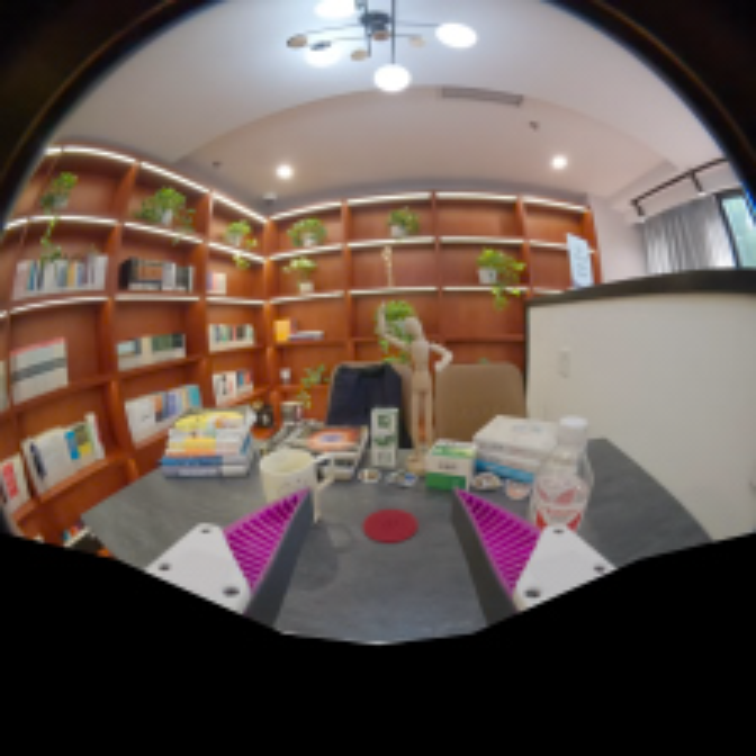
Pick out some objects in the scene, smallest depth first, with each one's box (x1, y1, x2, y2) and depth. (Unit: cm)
clear plastic bottle: [530, 415, 594, 530], 22.1 cm
red round coaster: [364, 510, 418, 543], 43.8 cm
white mug: [260, 449, 338, 523], 46.4 cm
green and white box: [425, 439, 476, 489], 51.5 cm
wooden mannequin figure: [378, 304, 452, 472], 61.1 cm
green and white box: [371, 408, 398, 469], 61.9 cm
beige chair: [435, 361, 526, 442], 116.5 cm
green potted plant: [388, 206, 418, 236], 224.5 cm
green potted plant: [287, 219, 327, 246], 237.3 cm
green potted plant: [284, 256, 317, 294], 248.1 cm
wooden bookshelf: [0, 145, 601, 543], 273.2 cm

